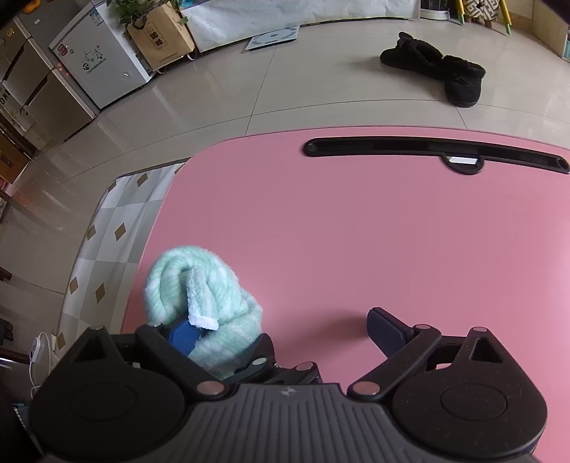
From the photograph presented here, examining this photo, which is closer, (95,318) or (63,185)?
(95,318)

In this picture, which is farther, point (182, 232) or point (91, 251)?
point (91, 251)

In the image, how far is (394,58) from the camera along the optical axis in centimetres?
65.0

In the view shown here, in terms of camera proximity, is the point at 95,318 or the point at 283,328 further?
the point at 95,318

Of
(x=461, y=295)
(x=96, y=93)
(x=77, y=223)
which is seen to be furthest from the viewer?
(x=96, y=93)

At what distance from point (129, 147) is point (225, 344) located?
110.0 cm

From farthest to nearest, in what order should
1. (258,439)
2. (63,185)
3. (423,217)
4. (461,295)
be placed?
(63,185) > (423,217) > (461,295) > (258,439)

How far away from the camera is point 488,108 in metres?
0.518

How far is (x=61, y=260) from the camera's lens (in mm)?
732

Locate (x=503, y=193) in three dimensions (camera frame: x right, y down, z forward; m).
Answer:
(0.177, -0.045, 0.161)

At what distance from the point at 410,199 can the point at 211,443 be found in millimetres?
195

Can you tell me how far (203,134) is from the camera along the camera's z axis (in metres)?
0.756

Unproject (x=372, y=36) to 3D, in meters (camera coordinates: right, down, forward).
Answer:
(0.367, -0.910, 0.829)

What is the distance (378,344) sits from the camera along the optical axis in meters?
0.118

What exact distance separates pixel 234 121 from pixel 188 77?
2.117ft

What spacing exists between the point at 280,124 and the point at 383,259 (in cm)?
61.1

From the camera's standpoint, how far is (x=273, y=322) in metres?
0.174

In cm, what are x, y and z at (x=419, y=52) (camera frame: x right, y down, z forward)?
(39.9, -59.0, 56.7)

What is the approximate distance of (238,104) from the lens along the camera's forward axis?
2.572ft

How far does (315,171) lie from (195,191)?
0.398ft

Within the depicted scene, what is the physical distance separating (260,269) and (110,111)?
1804mm

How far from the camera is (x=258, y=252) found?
201 mm

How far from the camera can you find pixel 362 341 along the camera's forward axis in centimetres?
15.3
